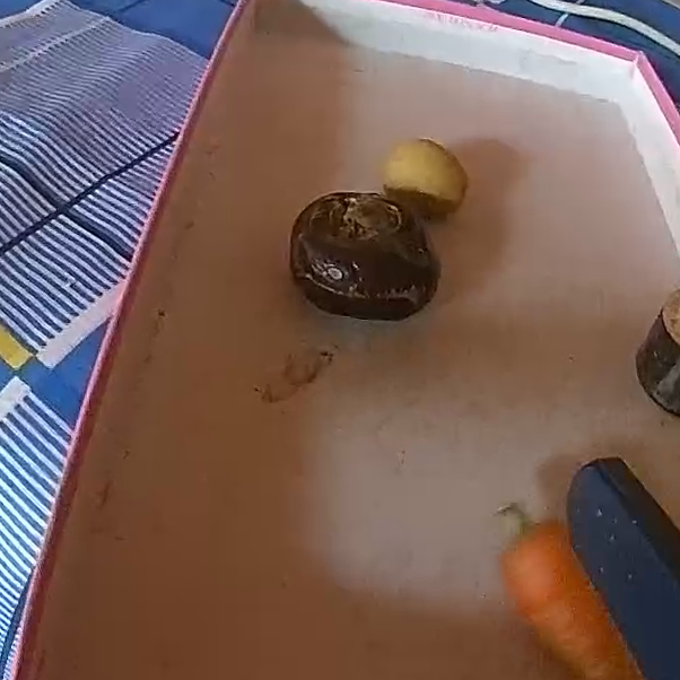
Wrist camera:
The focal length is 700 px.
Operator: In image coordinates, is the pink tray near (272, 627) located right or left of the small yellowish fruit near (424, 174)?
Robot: left
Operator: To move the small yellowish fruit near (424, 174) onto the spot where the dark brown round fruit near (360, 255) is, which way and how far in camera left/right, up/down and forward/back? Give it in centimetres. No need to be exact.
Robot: 3 centimetres to the left, then 3 centimetres down, then 4 centimetres back
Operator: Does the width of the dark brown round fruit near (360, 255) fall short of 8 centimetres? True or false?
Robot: true
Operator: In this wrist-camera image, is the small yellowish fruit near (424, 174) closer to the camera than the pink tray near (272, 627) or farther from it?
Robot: farther
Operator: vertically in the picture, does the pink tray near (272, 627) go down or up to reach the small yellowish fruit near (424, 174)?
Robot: up
